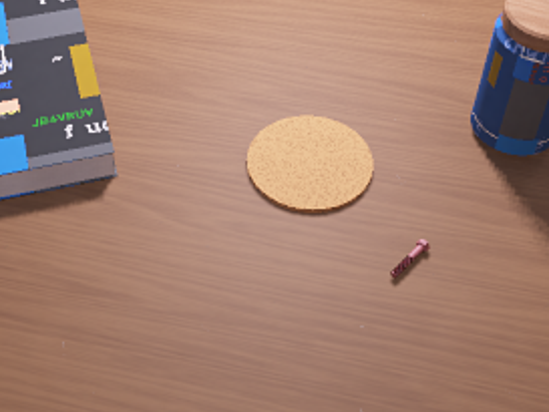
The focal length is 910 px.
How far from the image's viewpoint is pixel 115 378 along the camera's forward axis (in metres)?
0.56

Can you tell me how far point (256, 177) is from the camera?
0.66m

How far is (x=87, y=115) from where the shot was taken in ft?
2.18

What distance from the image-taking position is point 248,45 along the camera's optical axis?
0.76 meters

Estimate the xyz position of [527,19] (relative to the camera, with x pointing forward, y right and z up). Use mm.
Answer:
(610, 167, 124)

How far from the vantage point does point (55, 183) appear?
0.65m

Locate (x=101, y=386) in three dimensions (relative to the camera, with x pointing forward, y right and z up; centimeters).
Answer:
(55.8, -10.6, -11.0)

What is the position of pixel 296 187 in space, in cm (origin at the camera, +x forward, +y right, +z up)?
(65.8, 1.6, 1.3)

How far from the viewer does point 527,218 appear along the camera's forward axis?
653 millimetres

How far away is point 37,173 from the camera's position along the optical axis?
2.099ft

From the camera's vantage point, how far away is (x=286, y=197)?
2.139 feet

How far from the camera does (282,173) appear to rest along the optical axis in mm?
666
